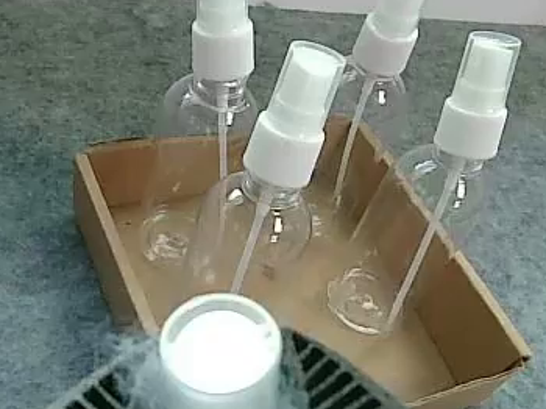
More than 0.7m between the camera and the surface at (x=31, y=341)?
No
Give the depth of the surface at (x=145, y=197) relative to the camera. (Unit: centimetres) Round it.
Approximately 42cm.
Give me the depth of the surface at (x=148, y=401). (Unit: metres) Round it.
Looks like 0.11m.
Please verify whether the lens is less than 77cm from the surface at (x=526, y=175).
Yes
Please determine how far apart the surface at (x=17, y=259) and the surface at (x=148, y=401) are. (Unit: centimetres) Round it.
Roughly 30cm.
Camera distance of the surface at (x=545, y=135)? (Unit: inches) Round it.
Looks like 22in.
